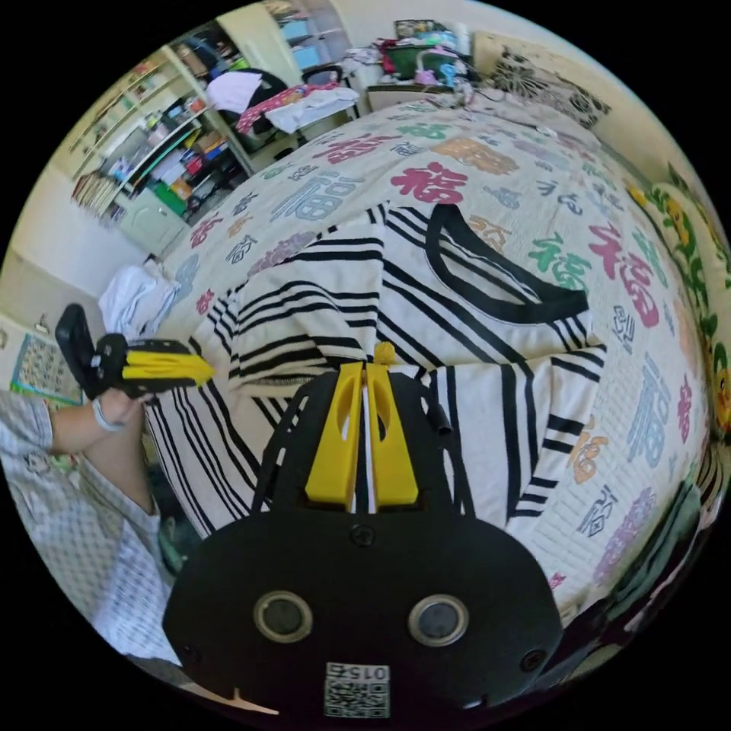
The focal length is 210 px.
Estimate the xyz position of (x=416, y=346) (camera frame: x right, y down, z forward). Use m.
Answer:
(0.051, -0.027, 0.211)

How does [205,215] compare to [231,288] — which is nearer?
[231,288]

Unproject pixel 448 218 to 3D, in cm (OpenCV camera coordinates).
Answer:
(10.9, -20.5, 22.7)

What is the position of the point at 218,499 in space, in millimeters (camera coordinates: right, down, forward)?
(-189, 161, 208)

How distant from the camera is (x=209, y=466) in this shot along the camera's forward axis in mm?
222

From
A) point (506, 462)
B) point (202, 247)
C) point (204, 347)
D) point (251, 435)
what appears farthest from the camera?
point (202, 247)

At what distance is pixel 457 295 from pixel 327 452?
8.39 inches

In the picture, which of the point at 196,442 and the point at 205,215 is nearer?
the point at 196,442

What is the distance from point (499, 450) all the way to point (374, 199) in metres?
0.390

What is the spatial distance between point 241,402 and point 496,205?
46.0cm

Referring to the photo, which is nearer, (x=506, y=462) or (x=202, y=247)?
(x=506, y=462)

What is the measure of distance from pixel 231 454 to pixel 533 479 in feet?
1.094

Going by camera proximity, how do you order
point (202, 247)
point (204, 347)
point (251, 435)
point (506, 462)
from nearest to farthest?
1. point (506, 462)
2. point (251, 435)
3. point (204, 347)
4. point (202, 247)

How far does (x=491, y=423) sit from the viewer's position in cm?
17.8

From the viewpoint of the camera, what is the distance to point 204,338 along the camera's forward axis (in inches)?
11.21

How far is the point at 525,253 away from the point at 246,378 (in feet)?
1.268

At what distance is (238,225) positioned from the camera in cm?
34.8

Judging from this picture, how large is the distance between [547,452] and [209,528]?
414mm

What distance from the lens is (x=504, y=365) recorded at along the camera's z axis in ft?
0.608

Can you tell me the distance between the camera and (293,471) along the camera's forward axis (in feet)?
0.214

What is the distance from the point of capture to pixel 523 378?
17.8cm

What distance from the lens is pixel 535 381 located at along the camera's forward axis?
0.567 feet

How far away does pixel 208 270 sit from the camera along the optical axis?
0.330 metres
